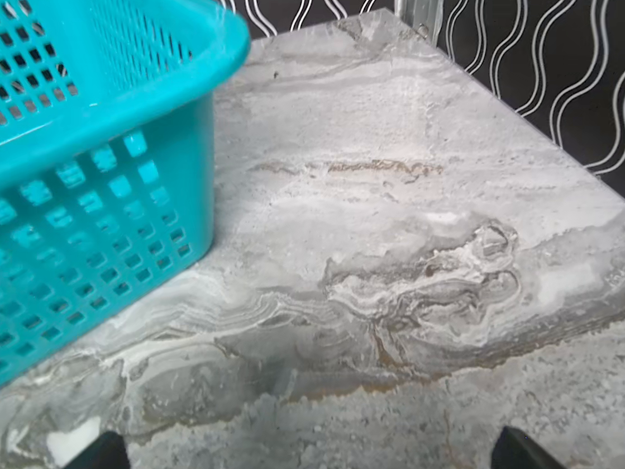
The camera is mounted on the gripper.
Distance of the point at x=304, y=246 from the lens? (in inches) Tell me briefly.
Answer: Maybe 8.0 in.
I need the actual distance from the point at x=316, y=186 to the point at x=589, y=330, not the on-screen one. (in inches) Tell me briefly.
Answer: It's about 6.1 in.
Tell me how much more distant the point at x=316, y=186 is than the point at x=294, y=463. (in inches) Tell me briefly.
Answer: Around 3.7 in deeper.
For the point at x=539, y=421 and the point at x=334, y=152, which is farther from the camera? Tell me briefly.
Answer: The farther one is the point at x=334, y=152.
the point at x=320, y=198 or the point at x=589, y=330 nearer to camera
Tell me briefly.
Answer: The point at x=589, y=330.
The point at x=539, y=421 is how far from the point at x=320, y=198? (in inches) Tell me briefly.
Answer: 5.8 in or so.
